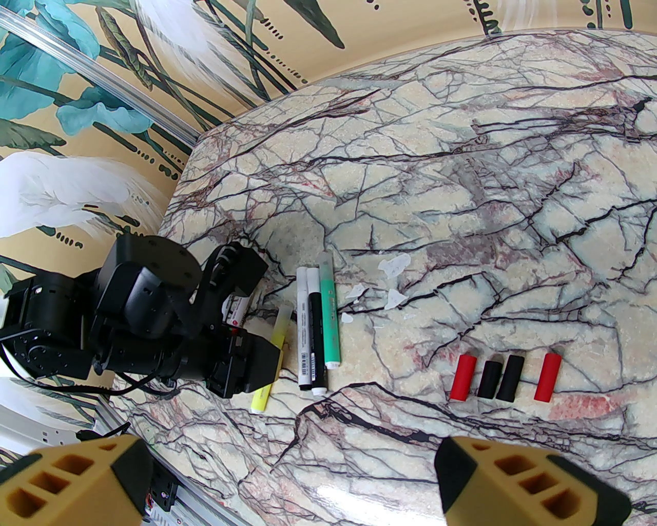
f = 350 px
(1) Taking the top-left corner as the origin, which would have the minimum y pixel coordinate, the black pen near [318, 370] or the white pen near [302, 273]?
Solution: The white pen.
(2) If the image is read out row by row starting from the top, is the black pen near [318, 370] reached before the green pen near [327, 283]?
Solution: No.
